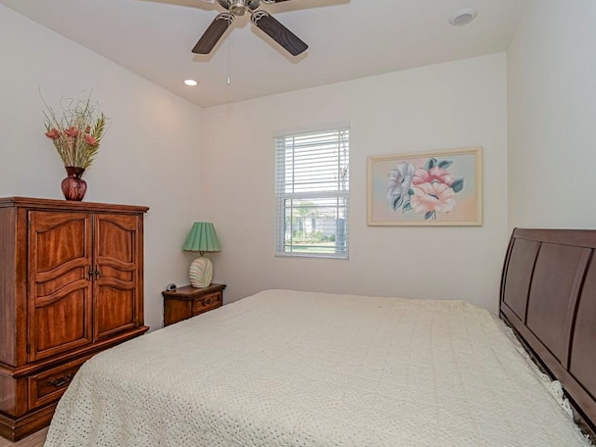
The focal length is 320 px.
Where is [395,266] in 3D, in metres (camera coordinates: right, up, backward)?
(0.91, -0.40, -3.03)

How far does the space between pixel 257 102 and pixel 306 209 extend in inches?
53.4

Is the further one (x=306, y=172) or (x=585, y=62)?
(x=306, y=172)

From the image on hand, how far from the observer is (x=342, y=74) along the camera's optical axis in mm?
3090

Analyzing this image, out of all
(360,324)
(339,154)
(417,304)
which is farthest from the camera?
(339,154)

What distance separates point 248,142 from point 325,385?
3.03 meters

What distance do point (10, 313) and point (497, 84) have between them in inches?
152

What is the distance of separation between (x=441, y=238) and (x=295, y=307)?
148 cm

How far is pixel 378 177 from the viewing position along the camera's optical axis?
3082 millimetres

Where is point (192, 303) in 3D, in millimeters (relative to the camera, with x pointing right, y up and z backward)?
(-1067, -808, -3256)

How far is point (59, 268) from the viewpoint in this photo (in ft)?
6.83

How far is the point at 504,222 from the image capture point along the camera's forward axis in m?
2.70

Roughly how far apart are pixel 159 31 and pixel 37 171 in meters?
1.36

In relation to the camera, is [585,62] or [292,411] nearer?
[292,411]

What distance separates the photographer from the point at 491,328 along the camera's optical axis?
1797 mm

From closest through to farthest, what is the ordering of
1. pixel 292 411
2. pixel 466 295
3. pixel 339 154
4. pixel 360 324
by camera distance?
pixel 292 411, pixel 360 324, pixel 466 295, pixel 339 154

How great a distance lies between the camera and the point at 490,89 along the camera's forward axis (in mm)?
2740

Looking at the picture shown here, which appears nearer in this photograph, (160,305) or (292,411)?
(292,411)

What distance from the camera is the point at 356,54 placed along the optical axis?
2.74 m

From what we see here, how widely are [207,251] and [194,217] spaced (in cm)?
52

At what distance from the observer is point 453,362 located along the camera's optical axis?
1377 mm

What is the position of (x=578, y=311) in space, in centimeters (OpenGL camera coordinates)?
(96, -30, -112)

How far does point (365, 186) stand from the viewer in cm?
316
